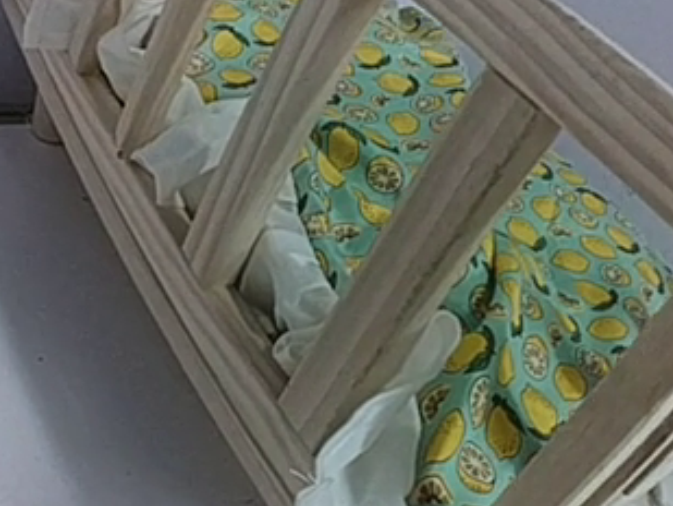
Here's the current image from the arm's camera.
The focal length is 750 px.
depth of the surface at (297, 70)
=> 10.2 in
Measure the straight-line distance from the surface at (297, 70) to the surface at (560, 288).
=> 8.5 in
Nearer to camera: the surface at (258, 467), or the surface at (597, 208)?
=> the surface at (258, 467)
